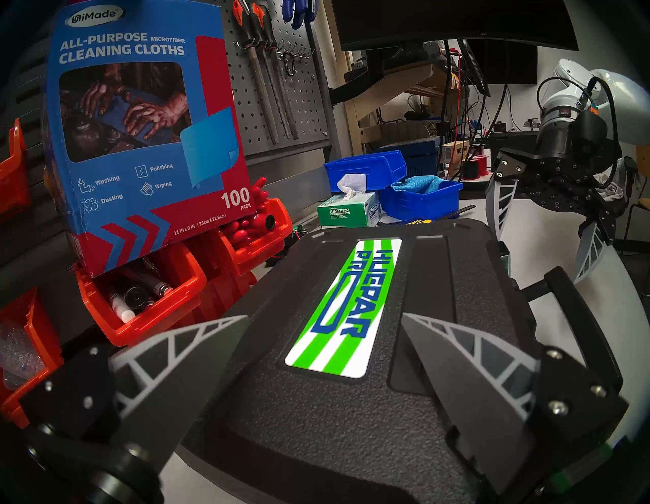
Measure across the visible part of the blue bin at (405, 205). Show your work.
Physical size ≈ 18.1 cm
Edges: (381, 207), (458, 197)
Size in pixels = √((458 - 381)² + (207 - 197)²) = 78 px
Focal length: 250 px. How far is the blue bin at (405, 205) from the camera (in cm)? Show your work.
Depth = focal length × physical size / size in pixels = 250 × 18.1 / 78 = 58.0 cm
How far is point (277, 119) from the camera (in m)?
0.526
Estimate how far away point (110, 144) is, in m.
0.162
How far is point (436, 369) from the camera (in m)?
0.082
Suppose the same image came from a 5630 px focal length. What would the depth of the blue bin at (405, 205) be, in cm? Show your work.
Depth = focal length × physical size / size in pixels = 5630 × 18.1 / 78 = 1306.4 cm
